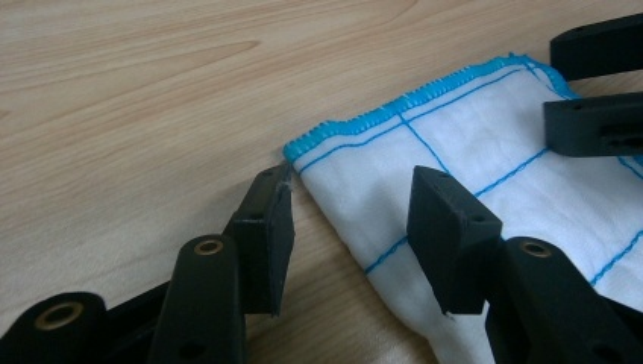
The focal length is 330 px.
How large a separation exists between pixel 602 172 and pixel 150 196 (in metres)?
0.166

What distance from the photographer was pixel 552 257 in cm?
6.4

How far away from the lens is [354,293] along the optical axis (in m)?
0.102

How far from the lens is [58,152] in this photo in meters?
0.103

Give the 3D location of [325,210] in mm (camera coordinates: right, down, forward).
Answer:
(2, 9, 105)

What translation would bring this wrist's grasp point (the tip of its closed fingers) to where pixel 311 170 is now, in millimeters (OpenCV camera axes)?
(-13, -10, -7)

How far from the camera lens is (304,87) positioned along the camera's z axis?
13.6 cm

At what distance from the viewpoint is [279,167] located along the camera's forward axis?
0.306ft

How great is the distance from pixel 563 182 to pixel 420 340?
81 mm

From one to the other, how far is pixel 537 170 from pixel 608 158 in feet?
0.123

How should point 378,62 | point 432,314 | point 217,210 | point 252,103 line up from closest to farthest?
1. point 432,314
2. point 217,210
3. point 252,103
4. point 378,62

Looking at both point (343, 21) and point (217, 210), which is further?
point (343, 21)

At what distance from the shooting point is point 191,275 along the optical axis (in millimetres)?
60

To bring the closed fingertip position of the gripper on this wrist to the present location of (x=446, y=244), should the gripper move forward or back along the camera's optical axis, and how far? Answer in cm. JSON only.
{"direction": "back", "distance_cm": 3.9}

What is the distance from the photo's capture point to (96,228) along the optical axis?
0.314ft

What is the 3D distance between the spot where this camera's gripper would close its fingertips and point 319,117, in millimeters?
38

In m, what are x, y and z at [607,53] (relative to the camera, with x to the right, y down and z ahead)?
(0.129, -0.057, 0.147)

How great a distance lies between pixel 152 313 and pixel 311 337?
0.156 ft

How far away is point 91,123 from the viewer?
11.0 centimetres

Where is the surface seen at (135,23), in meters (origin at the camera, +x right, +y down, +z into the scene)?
(-0.075, -0.064, 0.133)

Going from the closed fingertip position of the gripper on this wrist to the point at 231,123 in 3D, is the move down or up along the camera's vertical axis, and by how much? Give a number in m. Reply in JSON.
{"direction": "up", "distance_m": 0.028}

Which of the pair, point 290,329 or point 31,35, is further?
point 31,35

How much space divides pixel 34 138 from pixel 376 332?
12.4cm

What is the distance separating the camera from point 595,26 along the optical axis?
0.486 feet

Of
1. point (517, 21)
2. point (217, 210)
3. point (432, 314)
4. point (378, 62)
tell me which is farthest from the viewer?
point (517, 21)

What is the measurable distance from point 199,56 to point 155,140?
0.138ft

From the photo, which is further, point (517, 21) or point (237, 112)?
point (517, 21)
